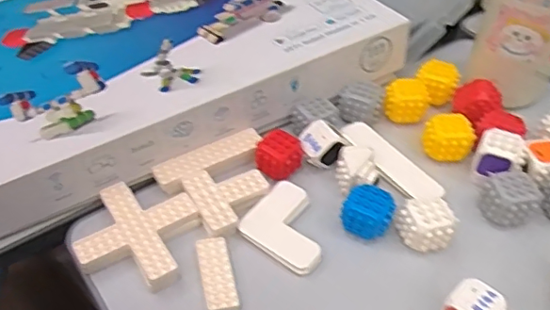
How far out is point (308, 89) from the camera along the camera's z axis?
52.1 cm

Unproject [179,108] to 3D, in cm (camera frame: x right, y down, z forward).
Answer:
(-8.2, -3.9, 45.3)

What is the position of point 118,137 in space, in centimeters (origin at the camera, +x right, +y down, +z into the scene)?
(-12.8, -1.5, 42.8)

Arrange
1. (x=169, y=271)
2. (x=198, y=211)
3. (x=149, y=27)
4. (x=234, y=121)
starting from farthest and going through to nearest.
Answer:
(x=149, y=27), (x=234, y=121), (x=198, y=211), (x=169, y=271)

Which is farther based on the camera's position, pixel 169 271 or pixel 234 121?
pixel 234 121

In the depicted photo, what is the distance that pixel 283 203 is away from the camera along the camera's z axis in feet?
1.484

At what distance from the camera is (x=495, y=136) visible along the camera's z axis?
0.476 metres

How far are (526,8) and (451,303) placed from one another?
26.7cm

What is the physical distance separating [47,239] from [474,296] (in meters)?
0.326

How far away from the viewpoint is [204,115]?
1.535ft

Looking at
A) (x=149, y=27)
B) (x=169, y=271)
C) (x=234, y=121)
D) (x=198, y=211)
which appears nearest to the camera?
(x=169, y=271)

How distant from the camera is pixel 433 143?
50.0cm

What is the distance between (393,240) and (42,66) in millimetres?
355

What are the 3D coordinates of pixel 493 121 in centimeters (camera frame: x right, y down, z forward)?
(18.7, -2.8, 51.2)

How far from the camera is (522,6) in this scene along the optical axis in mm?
499

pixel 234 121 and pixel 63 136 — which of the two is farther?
pixel 234 121

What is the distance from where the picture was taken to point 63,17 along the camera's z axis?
564 mm

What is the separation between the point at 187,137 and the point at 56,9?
243 millimetres

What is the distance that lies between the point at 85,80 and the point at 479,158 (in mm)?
348

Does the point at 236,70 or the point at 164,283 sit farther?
the point at 236,70

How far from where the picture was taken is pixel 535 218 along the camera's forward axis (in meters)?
0.468

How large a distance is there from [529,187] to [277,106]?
21.4 centimetres

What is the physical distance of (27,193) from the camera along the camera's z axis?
0.406 meters
